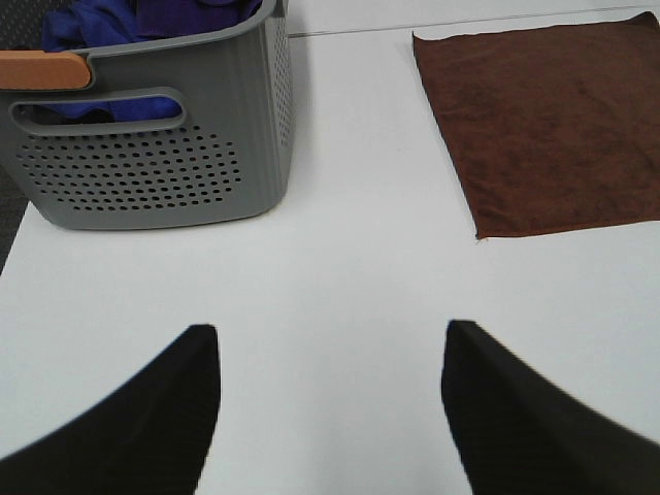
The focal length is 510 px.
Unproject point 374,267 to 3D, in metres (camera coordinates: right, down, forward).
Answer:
(0.040, 0.037, 0.438)

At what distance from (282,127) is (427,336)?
0.220 m

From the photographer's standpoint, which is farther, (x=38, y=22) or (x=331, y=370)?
(x=38, y=22)

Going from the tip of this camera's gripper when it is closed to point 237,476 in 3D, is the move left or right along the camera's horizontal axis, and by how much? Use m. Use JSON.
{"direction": "left", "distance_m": 0.059}

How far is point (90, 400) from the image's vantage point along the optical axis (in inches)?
14.74

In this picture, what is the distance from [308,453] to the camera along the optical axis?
0.343 meters

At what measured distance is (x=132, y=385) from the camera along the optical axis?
8.9cm

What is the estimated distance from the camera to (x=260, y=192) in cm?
45.5

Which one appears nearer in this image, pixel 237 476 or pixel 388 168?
pixel 237 476

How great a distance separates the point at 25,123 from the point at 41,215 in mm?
155

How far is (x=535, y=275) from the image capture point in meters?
0.424

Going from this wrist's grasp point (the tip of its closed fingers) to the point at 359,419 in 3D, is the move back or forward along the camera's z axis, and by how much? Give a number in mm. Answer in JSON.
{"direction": "forward", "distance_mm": 235}

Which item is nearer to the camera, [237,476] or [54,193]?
[237,476]

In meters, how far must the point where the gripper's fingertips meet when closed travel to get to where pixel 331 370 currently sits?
0.270

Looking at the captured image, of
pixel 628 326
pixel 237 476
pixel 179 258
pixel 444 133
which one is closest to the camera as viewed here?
pixel 237 476

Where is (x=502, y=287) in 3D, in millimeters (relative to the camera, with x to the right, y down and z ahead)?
(143, 51, 419)

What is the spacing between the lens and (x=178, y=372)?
0.304 ft

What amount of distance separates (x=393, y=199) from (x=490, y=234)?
0.094 m

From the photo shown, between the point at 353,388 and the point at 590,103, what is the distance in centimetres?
41.3

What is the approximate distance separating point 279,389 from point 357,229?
0.530ft

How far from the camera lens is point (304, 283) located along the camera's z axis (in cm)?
43.1

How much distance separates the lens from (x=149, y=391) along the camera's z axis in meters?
0.086

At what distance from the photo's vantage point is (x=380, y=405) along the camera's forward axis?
0.361 meters

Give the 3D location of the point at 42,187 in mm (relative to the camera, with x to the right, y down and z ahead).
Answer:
(-236, -31, 426)

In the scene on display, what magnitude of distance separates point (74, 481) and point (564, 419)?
0.068 metres

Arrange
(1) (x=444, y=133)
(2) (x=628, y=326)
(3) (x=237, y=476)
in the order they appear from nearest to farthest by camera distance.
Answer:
(3) (x=237, y=476)
(2) (x=628, y=326)
(1) (x=444, y=133)

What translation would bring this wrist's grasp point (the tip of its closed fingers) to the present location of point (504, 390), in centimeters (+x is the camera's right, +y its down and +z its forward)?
(3.0, -0.4, -3.4)
